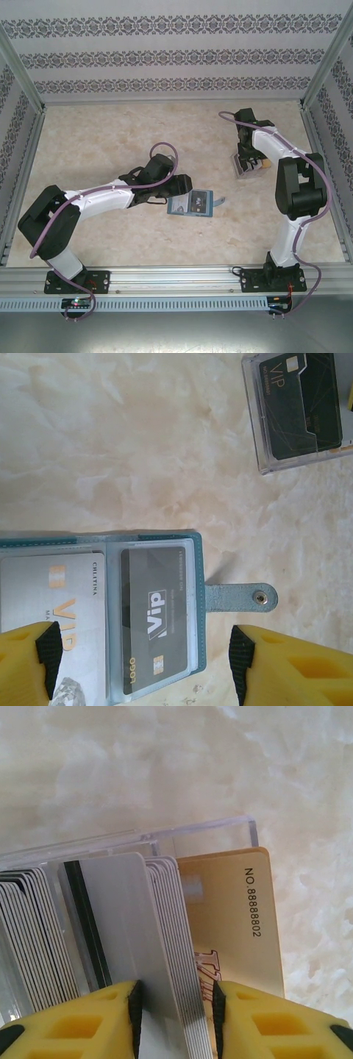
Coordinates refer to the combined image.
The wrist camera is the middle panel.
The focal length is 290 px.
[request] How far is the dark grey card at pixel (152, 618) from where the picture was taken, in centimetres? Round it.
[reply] 18 centimetres
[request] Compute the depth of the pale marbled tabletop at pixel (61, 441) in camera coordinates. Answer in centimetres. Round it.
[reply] 16 centimetres
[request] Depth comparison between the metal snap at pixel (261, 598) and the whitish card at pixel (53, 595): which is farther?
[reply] the metal snap
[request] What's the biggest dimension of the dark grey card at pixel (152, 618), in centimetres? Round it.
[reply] 9 centimetres
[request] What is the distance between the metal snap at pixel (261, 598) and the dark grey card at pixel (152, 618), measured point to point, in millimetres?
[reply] 90 millimetres
